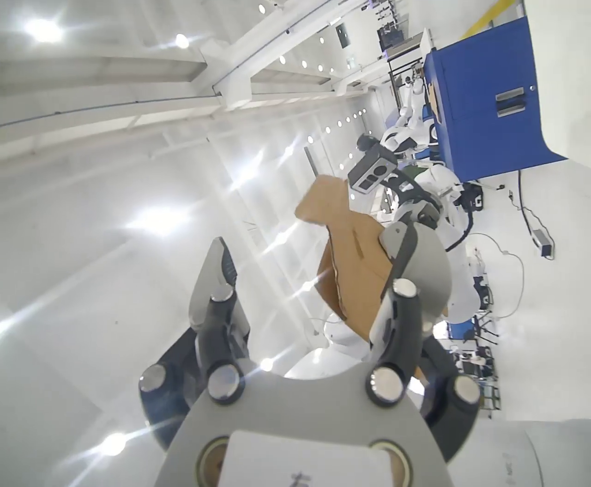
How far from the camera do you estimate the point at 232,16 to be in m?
3.89

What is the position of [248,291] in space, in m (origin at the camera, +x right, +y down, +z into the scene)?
(-1.037, 1.124, 4.097)

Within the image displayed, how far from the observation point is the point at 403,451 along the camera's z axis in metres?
0.04

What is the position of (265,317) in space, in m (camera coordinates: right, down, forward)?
(-0.747, 1.672, 4.201)

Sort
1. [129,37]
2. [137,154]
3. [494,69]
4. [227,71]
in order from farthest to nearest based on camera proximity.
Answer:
[227,71]
[137,154]
[129,37]
[494,69]

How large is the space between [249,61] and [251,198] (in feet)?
8.48

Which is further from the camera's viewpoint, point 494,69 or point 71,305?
point 71,305

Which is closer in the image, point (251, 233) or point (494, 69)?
point (494, 69)

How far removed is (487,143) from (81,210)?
171.67 inches

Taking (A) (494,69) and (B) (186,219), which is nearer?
(A) (494,69)

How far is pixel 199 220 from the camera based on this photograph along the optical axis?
3.83m

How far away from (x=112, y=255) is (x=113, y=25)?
298.8cm

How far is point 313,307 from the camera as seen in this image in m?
4.93

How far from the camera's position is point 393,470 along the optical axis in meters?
0.04

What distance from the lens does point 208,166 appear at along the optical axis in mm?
4093

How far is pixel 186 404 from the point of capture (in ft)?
0.21

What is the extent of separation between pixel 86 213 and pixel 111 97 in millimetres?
1676

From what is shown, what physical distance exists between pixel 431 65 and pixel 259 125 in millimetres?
4698

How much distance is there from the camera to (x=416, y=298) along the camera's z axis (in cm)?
8.0

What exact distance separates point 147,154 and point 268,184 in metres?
2.33

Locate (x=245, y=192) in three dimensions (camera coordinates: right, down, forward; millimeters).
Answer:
(-1195, -807, 4486)

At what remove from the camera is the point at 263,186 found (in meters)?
4.79

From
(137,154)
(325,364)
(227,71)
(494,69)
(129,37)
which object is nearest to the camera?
(325,364)
